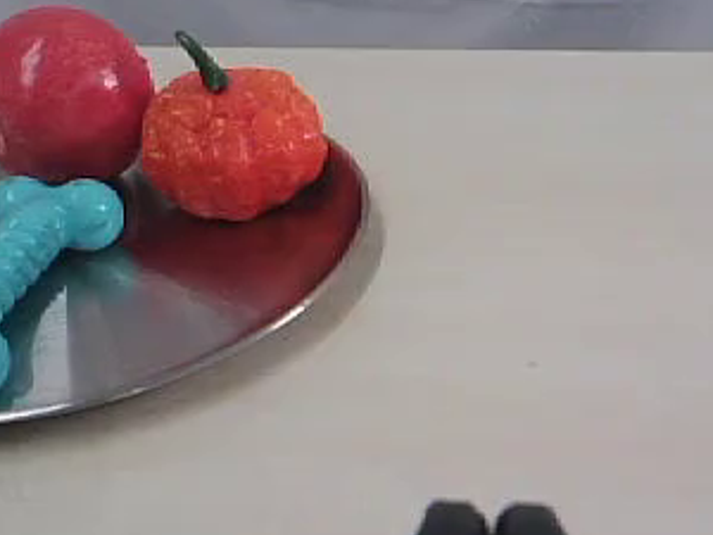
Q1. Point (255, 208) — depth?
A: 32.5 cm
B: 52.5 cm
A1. B: 52.5 cm

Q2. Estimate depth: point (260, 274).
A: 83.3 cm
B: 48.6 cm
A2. B: 48.6 cm

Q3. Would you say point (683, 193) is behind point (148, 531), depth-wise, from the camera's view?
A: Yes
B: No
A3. A: Yes

